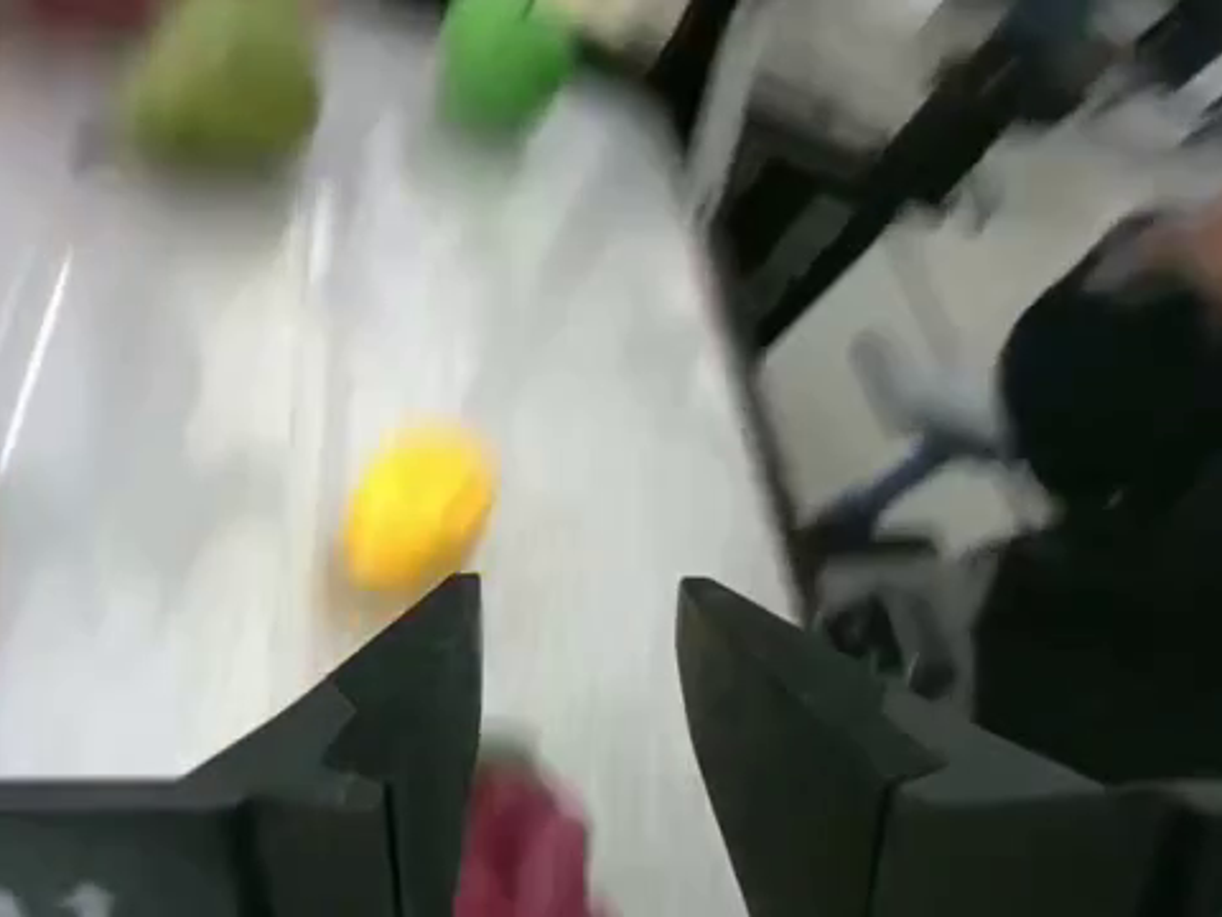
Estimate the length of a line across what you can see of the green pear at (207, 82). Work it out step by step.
Actual size ≈ 7.7 cm
Edge pixels: (128, 82), (316, 82)
Size in pixels = 316 - 128 = 188 px
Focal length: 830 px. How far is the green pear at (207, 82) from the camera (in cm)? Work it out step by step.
Depth = focal length · actual size / size in pixels = 830 · 7.7 / 188 = 34.0 cm
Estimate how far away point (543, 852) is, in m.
0.222
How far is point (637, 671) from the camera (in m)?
0.324
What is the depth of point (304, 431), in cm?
32.1
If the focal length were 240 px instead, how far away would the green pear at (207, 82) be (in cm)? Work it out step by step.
Depth = focal length · actual size / size in pixels = 240 · 7.7 / 188 = 9.8 cm
